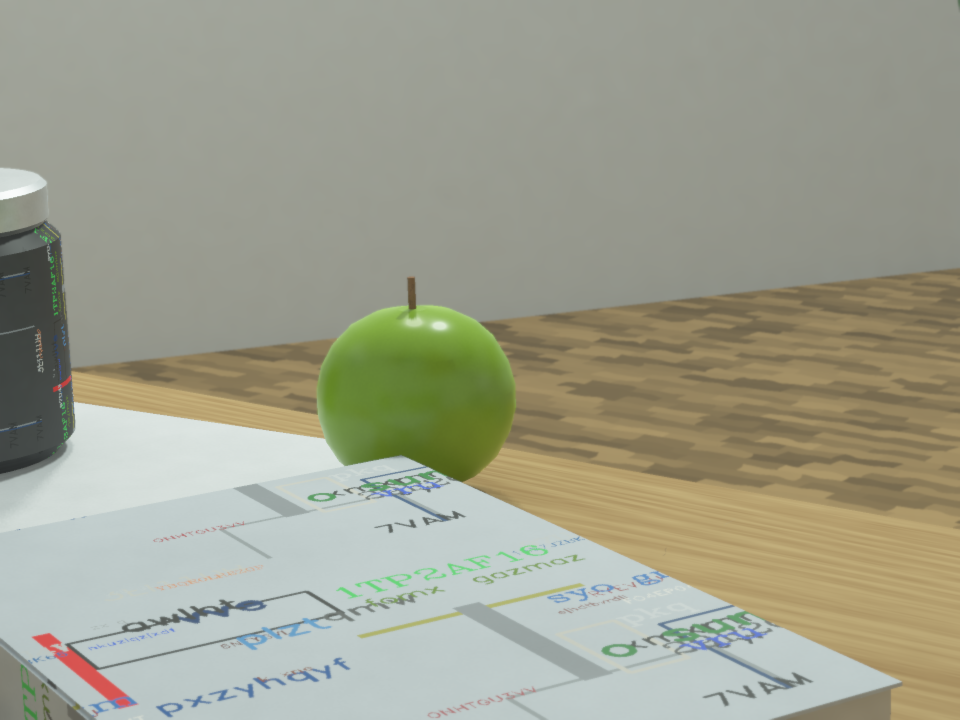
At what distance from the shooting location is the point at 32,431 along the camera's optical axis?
77.1cm

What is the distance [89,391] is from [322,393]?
19.8 cm

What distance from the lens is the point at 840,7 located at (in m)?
3.90

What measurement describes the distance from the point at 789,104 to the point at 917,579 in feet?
10.92

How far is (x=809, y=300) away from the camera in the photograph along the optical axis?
387.1 cm

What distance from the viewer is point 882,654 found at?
58.9 cm

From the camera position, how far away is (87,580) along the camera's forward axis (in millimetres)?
589

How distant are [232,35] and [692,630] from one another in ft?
10.17

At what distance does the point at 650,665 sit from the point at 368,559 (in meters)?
0.11

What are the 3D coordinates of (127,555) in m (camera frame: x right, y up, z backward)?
(-0.094, -0.052, -0.608)

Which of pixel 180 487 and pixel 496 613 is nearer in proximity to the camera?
pixel 496 613

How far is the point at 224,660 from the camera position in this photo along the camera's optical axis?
0.53m

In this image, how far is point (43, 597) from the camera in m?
0.58

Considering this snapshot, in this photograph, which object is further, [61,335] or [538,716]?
[61,335]

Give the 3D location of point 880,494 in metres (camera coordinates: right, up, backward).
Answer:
(0.487, -0.164, -2.781)

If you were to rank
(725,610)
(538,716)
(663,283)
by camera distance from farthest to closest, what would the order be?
(663,283) > (725,610) > (538,716)

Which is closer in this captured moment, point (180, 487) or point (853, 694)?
point (853, 694)

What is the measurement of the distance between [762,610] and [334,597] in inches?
4.96

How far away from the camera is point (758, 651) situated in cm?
52.4

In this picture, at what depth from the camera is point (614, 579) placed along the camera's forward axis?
576mm

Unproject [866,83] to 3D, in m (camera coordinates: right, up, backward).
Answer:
(0.668, 0.478, -3.952)

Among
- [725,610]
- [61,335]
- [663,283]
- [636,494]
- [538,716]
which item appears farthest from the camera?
[663,283]

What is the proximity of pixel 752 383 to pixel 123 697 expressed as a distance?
2863mm
